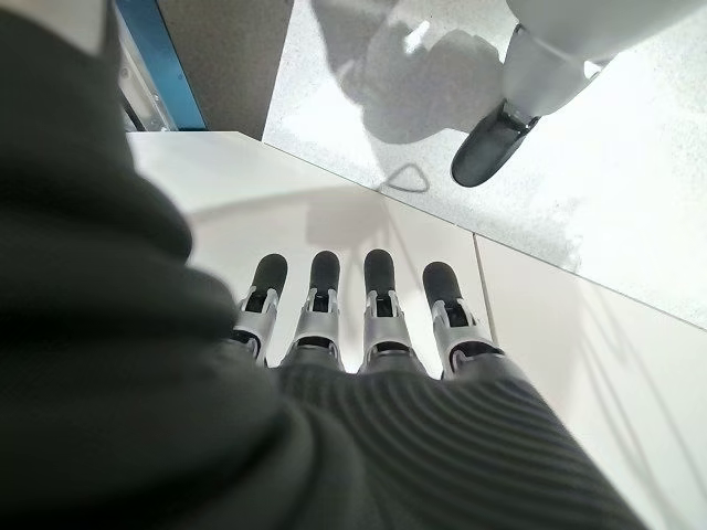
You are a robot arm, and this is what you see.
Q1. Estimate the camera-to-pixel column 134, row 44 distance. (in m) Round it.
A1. 0.33 meters

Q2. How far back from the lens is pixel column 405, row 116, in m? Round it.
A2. 0.50 meters

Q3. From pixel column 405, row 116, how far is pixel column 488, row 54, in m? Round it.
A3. 0.13 meters

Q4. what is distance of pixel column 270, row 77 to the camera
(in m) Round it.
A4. 0.55 meters

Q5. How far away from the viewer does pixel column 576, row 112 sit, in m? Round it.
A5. 0.43 meters

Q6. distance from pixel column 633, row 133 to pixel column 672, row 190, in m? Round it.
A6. 0.09 meters

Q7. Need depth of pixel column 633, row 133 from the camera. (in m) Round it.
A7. 0.41 meters

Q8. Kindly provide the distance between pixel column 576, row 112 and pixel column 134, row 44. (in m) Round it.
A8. 0.53 meters

